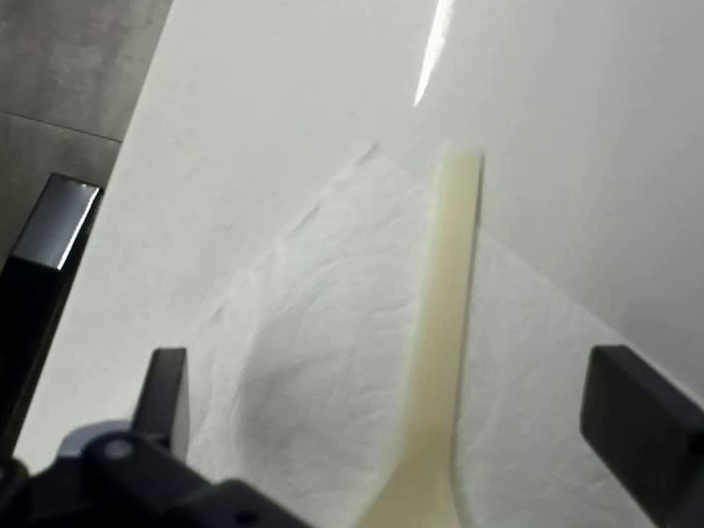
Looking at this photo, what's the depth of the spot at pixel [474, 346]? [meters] About 0.200m
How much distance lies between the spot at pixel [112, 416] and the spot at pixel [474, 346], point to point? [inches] About 3.7in
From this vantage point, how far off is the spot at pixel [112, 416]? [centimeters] About 17.6cm
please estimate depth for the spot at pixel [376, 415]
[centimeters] About 19.0cm
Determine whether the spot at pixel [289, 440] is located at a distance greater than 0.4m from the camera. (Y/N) N
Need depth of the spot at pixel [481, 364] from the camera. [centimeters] About 19.9cm
